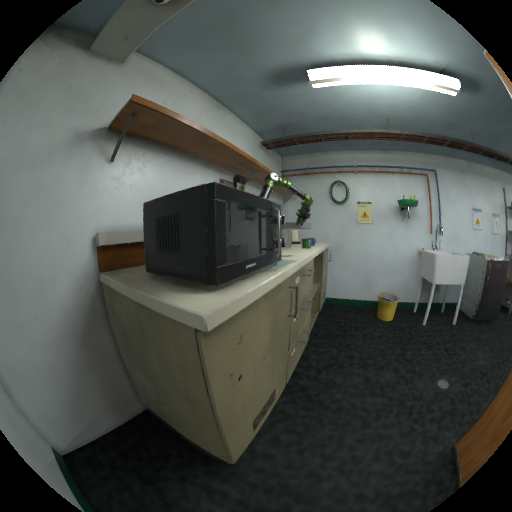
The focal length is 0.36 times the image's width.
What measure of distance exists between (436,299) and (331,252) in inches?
72.91

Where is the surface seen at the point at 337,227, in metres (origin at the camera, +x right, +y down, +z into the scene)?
(1.127, -0.394, 2.390)

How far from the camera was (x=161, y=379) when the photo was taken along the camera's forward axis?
478 millimetres

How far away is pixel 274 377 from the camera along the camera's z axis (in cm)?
73.6

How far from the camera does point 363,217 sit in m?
2.20

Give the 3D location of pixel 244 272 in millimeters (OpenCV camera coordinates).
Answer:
(-34, 49, 554)

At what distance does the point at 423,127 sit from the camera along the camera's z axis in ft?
3.50

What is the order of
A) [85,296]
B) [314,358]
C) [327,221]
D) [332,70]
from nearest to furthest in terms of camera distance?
[85,296] < [332,70] < [314,358] < [327,221]

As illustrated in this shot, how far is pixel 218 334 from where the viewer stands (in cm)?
37.7

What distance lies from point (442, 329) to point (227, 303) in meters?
2.51

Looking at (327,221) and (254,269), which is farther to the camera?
(327,221)

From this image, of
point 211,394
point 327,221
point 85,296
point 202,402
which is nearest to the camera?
point 211,394

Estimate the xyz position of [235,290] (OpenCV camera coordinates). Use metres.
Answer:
(-0.051, 0.086, 0.456)

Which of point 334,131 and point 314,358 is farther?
point 334,131

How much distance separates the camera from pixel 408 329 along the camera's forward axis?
149.2cm

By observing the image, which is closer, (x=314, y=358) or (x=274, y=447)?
(x=274, y=447)

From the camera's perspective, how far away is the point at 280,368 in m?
0.80

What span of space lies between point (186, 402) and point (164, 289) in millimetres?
373

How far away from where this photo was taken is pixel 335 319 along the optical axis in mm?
2047

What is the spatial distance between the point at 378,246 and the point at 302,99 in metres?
2.01

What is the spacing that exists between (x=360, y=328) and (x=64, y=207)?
8.375ft

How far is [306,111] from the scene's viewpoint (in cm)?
137.9

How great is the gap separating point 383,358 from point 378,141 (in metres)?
2.44
